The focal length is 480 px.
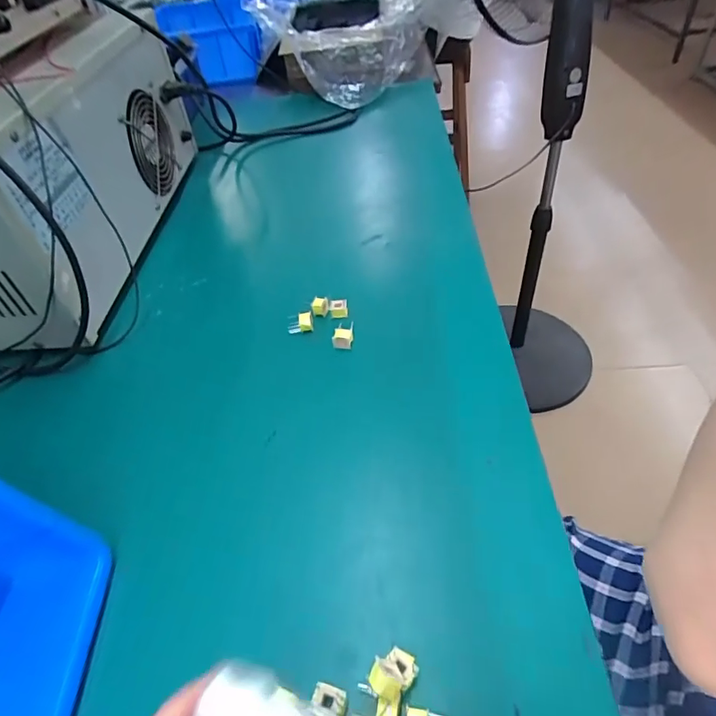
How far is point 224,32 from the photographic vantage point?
0.965m

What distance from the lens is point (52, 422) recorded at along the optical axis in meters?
0.413

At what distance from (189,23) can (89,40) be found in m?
0.900

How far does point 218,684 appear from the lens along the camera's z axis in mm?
144

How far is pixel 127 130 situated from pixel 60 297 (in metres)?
0.240

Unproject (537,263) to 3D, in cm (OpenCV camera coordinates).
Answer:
(42.8, -22.6, 115.6)

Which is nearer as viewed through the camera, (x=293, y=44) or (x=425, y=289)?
(x=425, y=289)

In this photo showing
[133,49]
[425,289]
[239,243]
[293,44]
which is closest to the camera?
[425,289]

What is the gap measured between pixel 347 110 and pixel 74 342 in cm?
59.1

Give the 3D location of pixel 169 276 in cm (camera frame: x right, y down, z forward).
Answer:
(-21.4, -9.2, 54.7)

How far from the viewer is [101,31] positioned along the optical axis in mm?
567

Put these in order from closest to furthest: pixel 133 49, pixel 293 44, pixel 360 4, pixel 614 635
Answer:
pixel 614 635 → pixel 133 49 → pixel 293 44 → pixel 360 4

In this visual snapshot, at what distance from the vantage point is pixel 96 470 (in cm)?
39.3

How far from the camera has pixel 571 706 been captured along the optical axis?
0.242 metres

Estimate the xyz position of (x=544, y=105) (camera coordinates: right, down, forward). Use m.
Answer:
(0.351, -0.474, 0.910)

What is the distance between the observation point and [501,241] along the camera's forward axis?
1.354m

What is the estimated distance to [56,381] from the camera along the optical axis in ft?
1.463

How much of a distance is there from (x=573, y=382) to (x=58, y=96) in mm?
1225

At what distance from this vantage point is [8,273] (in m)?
0.398

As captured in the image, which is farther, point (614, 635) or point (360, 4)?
point (360, 4)

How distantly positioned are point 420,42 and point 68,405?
3.045 feet

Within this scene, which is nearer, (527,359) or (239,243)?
(239,243)

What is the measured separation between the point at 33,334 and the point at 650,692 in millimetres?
577
